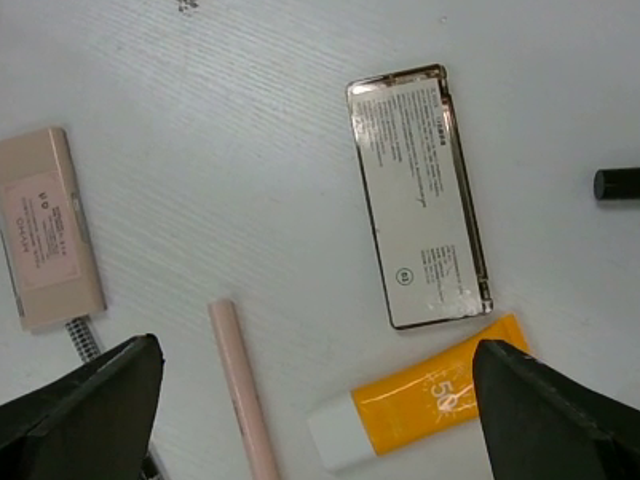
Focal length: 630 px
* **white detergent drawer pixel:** not in frame
* **the flat pink compact depth (metres):** 0.33
* **the surface at (503,455) depth (from camera) (metres):** 0.12
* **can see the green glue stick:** no
* **pixel of the pale pink stick:** (251,418)
* **depth to the white cap (metres):** 0.31
